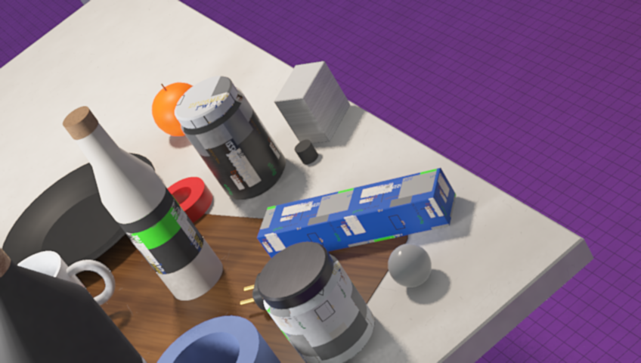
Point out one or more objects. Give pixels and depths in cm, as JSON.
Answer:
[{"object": "box", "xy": [362, 213], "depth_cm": 128.2}]

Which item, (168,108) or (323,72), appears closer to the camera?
(323,72)

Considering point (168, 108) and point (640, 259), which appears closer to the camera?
point (168, 108)

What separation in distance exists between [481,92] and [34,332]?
1891mm

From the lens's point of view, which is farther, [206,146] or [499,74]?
[499,74]

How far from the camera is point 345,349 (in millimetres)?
1180

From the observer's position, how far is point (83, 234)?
157.3cm

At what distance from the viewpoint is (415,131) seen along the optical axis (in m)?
2.79

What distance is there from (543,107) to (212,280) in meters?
1.40

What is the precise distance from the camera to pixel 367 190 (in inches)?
51.41

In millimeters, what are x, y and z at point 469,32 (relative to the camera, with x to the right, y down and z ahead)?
(330, -332, 2975)

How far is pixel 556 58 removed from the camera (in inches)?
107.81

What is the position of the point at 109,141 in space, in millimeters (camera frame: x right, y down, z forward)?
(-204, -38, 1290)

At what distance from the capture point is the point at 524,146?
8.442ft

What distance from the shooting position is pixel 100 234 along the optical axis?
1.55m

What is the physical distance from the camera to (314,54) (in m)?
3.23

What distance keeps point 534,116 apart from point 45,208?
4.105ft

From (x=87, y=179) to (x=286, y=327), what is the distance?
55.9 centimetres
